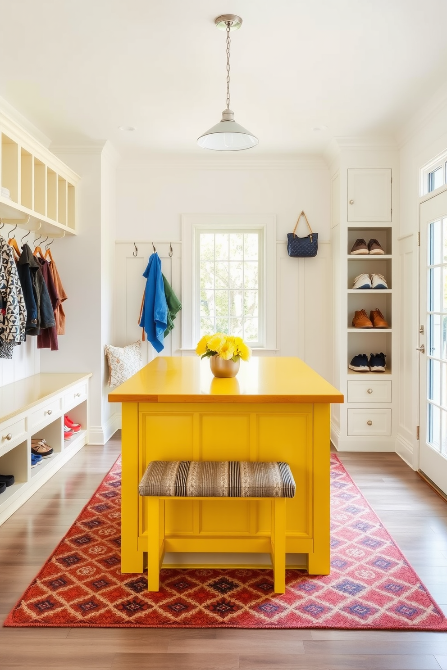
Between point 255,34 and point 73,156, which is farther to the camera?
point 73,156

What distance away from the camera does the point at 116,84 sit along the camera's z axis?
3242 mm

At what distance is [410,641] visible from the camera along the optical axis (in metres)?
1.84

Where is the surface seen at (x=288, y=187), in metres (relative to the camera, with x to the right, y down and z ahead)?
(0.63, -1.44, 4.86)

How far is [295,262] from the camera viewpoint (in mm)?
4863

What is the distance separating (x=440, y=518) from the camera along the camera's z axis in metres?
2.94

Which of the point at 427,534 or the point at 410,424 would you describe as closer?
the point at 427,534

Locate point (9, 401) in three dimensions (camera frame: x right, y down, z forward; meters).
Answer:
(-1.38, 0.43, 3.21)

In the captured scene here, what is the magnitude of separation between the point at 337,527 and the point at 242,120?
3.00m

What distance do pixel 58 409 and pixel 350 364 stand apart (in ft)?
8.26

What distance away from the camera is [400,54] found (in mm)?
2836

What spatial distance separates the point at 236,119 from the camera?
12.8 feet

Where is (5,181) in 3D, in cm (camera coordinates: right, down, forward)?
(-144, -102, 329)

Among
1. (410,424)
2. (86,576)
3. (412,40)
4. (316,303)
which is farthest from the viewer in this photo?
(316,303)

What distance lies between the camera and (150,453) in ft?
7.63

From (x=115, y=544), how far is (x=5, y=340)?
4.81ft

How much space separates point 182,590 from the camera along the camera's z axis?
7.11 ft

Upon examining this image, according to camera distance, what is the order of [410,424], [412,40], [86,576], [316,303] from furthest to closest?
[316,303] > [410,424] > [412,40] > [86,576]

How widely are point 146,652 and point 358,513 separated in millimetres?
1643

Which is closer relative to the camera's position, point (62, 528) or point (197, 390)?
point (197, 390)

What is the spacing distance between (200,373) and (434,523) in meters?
1.60

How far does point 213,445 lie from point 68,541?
100 cm

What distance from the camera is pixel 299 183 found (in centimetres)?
486
